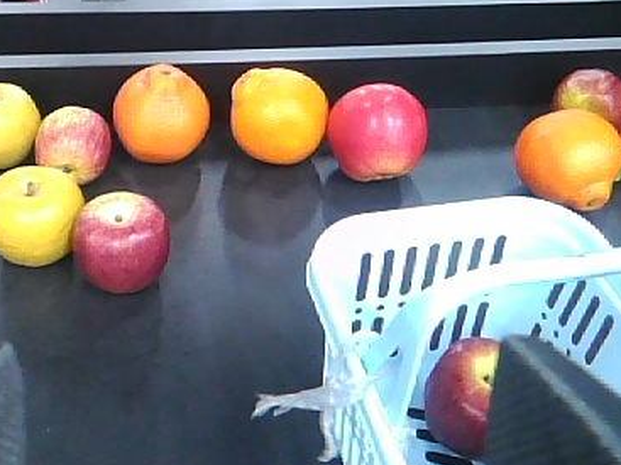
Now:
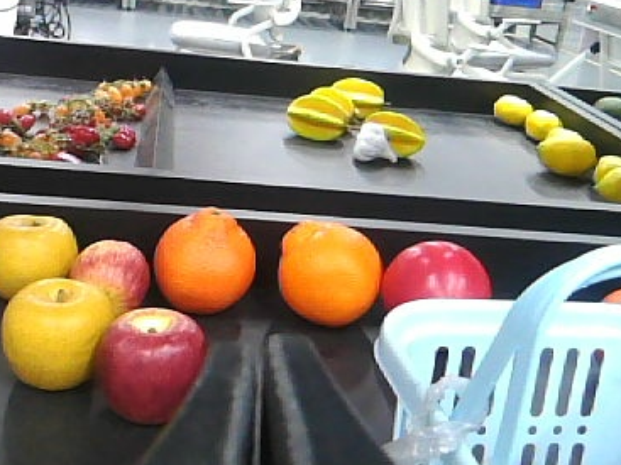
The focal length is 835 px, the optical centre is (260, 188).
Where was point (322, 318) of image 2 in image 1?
[273, 160]
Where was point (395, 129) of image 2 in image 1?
out of view
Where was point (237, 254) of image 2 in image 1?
[191, 111]
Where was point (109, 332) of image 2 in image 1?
[80, 224]
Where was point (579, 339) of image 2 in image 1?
[485, 229]
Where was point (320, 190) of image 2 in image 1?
[269, 11]
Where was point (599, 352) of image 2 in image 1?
[502, 238]
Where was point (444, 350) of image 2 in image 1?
[368, 256]
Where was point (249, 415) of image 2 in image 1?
on the gripper
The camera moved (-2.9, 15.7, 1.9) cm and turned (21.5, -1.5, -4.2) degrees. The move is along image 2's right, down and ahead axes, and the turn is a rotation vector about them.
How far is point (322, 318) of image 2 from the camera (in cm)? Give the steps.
In image 1: (273, 160)
Lens distortion: small
With the camera's turn undone = (273, 160) rotated by (-21.5, 1.5, 4.2) degrees = (287, 487)
Disparity in y = 487 - 318 = 169 px
Pixels from centre = 487 - 188 = 299 px
Depth = (focal length · move down - pixels from centre · move ahead) / disparity = (835 · 15.7 - 299 · 1.9) / 169 = (13109.5 - 568.1) / 169 = 12541.4 / 169 = 74.2 cm
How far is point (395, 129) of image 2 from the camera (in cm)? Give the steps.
In image 1: out of view, so can't triangulate
Estimated depth ≈ 126.0 cm
